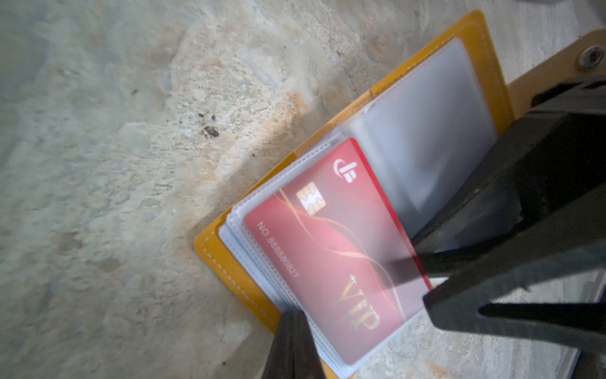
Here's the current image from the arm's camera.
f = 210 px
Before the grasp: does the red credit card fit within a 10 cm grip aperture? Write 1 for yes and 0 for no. 1
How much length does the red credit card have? 8.3 cm
